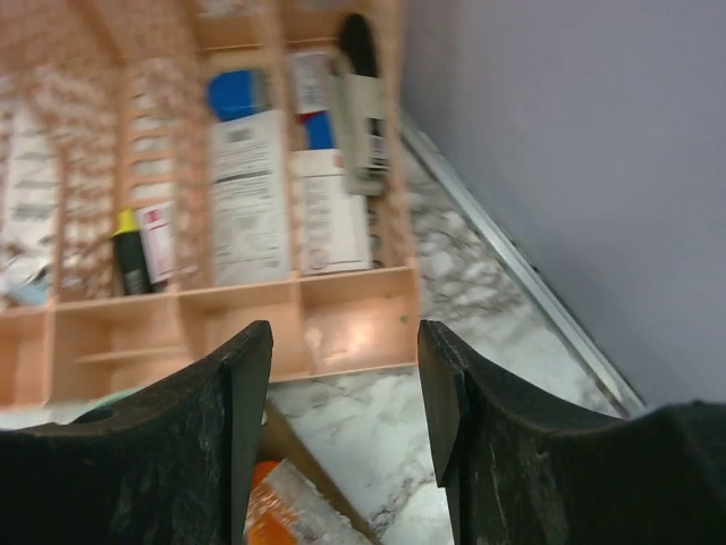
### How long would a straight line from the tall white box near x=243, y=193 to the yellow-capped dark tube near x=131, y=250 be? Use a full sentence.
Going straight from the tall white box near x=243, y=193 to the yellow-capped dark tube near x=131, y=250 covers 103 mm.

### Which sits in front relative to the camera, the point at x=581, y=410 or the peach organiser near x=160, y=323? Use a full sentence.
Of the point at x=581, y=410 and the peach organiser near x=160, y=323, the shallower in depth is the point at x=581, y=410.

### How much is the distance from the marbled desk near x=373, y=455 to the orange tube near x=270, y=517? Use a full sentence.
The direct distance between the marbled desk near x=373, y=455 and the orange tube near x=270, y=517 works out to 114 mm.

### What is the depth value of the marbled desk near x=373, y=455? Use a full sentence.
Along the camera's viewing axis, the marbled desk near x=373, y=455 is 353 mm out.

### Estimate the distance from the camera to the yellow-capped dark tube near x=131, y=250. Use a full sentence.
The distance from the camera to the yellow-capped dark tube near x=131, y=250 is 368 mm.

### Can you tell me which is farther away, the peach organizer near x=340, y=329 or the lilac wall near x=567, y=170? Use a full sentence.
In terms of distance to the camera, between the peach organizer near x=340, y=329 and the lilac wall near x=567, y=170 the larger belongs to the peach organizer.

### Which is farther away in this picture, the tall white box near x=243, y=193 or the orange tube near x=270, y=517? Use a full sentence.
Of the pair the tall white box near x=243, y=193 and the orange tube near x=270, y=517, the one farther out is the tall white box.

